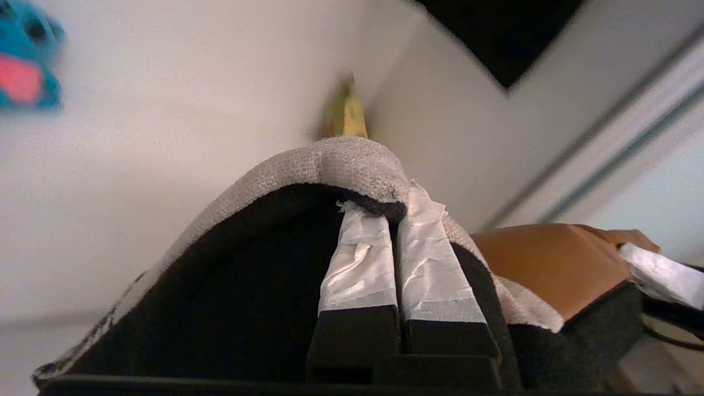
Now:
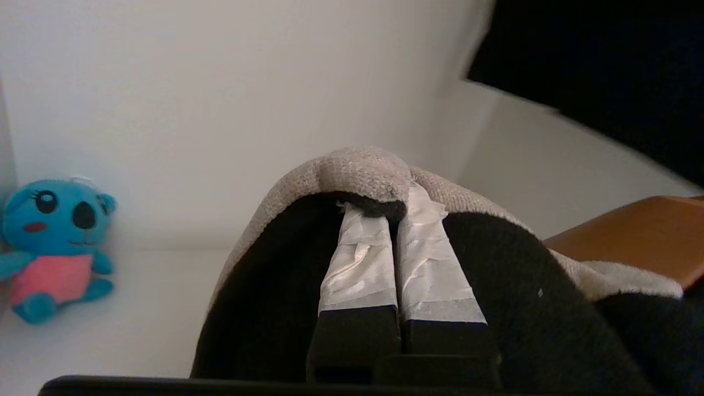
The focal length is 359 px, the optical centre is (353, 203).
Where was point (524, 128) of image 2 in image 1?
[431, 58]
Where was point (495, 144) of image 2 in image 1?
[408, 69]
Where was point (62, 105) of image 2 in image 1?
out of view
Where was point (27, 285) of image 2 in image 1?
out of view
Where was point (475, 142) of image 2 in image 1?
[395, 65]
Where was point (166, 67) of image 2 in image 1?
out of view
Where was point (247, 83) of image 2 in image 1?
out of view
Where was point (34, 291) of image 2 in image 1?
out of view
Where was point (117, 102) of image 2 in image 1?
out of view
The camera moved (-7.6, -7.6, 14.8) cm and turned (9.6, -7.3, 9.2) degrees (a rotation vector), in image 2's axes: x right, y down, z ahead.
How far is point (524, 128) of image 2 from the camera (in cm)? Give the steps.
Same point in image 1: (431, 58)
Lens distortion: small
Corrected for the turn = (431, 58) rotated by (-9.6, 7.3, -9.2) degrees = (455, 107)
Shift in x = 455 - 524 = -69 px
Pixels from centre = 455 - 353 = 102 px
Depth = (focal length * move right - pixels from centre * move ahead) / shift = (359 * (-7.6) - 102 * 14.8) / (-69) = (-2728.4 - 1509.6) / (-69) = -4238 / (-69) = 61.4 cm
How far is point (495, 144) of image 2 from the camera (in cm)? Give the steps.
Same point in image 1: (408, 69)
Lens distortion: small
Corrected for the turn = (408, 69) rotated by (-9.6, 7.3, -9.2) degrees = (435, 121)
Shift in x = 435 - 495 = -60 px
Pixels from centre = 435 - 353 = 82 px
Depth = (focal length * move right - pixels from centre * move ahead) / shift = (359 * (-7.6) - 82 * 14.8) / (-60) = (-2728.4 - 1213.6) / (-60) = -3942 / (-60) = 65.7 cm
